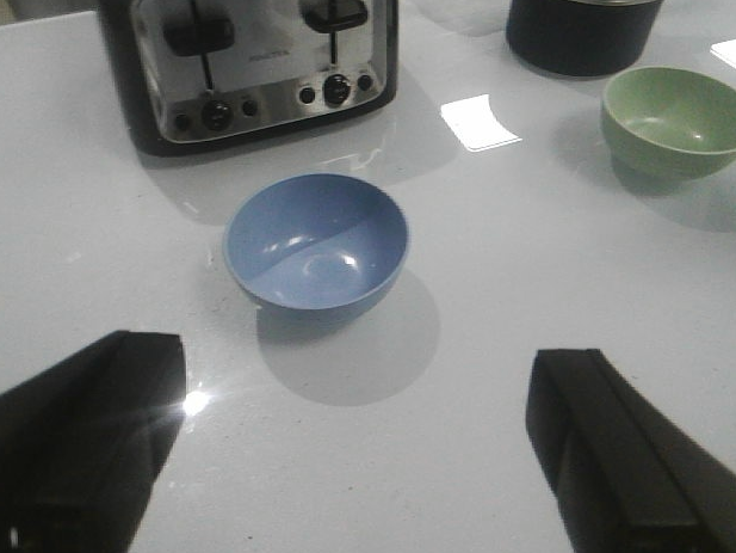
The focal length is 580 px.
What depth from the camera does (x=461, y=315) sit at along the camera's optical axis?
0.446 m

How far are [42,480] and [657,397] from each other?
408 mm

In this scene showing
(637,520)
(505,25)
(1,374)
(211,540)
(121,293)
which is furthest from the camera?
(505,25)

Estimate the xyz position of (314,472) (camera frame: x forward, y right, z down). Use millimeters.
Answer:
(372, -33, 121)

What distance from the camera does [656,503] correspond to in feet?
0.247

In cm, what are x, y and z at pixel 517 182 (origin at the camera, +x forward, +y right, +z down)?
(54.4, 13.9, -8.8)

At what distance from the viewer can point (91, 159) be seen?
563 millimetres

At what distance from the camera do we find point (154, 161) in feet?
1.841

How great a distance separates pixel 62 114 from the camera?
0.609 meters

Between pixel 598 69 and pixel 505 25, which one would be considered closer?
pixel 598 69

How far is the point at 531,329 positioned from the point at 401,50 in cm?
41.2

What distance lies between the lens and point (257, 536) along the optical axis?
0.348 m

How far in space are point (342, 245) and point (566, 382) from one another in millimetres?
389

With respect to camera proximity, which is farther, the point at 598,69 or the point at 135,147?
the point at 598,69

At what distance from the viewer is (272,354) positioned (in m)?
0.427

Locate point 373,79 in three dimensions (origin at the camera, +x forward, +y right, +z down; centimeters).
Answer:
(56.6, 0.6, -19.3)

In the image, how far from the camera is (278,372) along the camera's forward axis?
1.366 ft

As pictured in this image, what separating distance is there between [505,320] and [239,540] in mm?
233

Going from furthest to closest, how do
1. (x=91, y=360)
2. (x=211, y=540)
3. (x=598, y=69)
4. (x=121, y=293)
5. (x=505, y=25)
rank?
(x=505, y=25) → (x=598, y=69) → (x=121, y=293) → (x=211, y=540) → (x=91, y=360)

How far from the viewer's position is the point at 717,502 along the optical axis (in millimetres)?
74

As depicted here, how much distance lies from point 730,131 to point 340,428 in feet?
1.483

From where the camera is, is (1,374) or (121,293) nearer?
(1,374)

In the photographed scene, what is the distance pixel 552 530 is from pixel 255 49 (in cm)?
42.8
